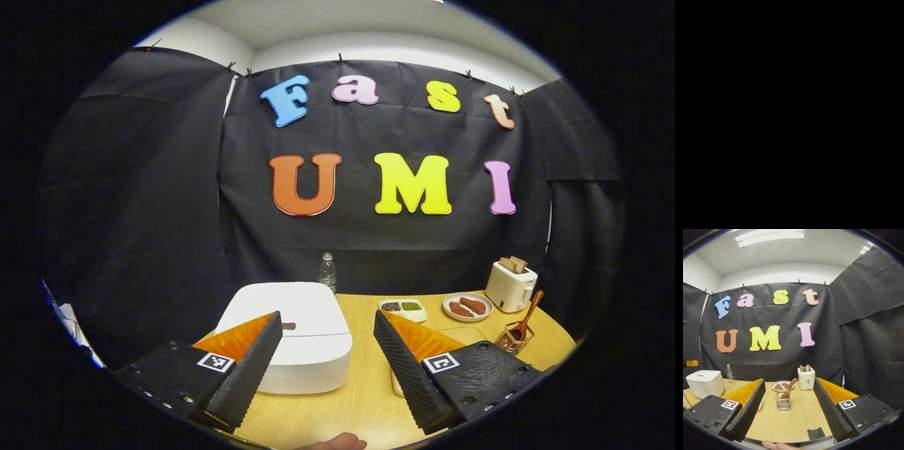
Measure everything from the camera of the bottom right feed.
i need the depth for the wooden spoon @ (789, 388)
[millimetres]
500

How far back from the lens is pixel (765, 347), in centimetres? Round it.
107

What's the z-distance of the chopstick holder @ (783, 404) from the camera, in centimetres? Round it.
43

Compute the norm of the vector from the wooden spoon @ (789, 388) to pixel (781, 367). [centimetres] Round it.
55

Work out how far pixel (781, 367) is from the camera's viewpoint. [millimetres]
1042

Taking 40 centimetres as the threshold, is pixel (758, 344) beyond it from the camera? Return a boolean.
True

